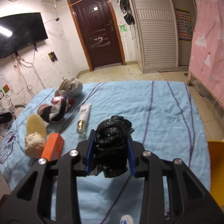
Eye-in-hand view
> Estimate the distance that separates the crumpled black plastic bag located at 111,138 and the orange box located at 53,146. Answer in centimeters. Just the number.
12.3
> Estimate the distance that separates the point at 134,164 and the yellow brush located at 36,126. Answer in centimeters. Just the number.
21.9
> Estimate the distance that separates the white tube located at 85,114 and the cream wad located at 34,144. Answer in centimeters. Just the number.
12.4
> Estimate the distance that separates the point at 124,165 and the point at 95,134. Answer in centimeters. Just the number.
4.6
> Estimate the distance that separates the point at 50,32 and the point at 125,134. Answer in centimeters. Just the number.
218.8
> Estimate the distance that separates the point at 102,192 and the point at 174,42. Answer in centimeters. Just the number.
217.6
